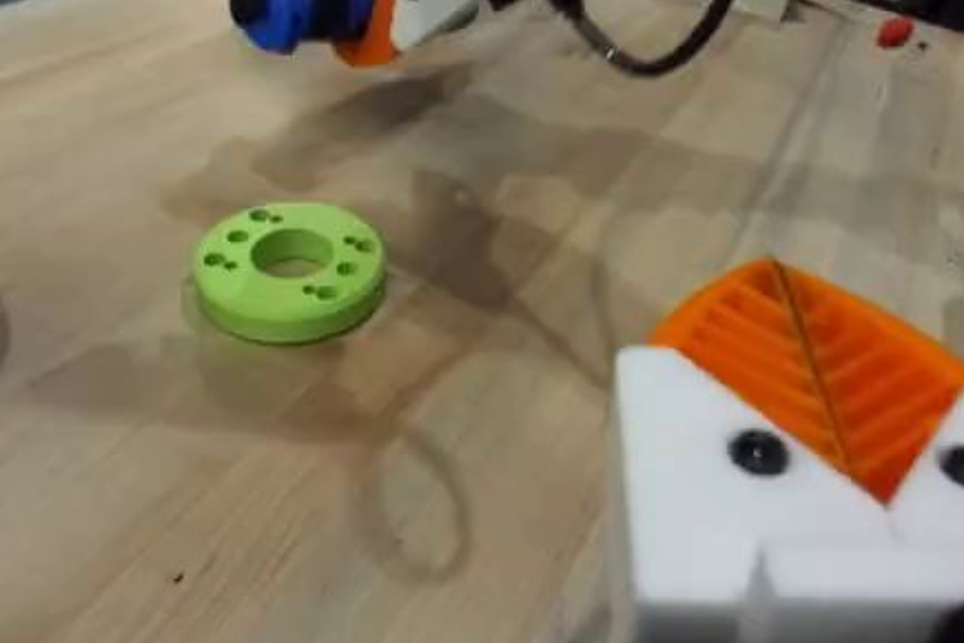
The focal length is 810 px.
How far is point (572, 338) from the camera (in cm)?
40.6
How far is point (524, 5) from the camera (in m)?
0.744
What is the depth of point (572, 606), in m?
0.296
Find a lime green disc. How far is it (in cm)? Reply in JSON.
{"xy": [286, 264], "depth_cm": 40.9}
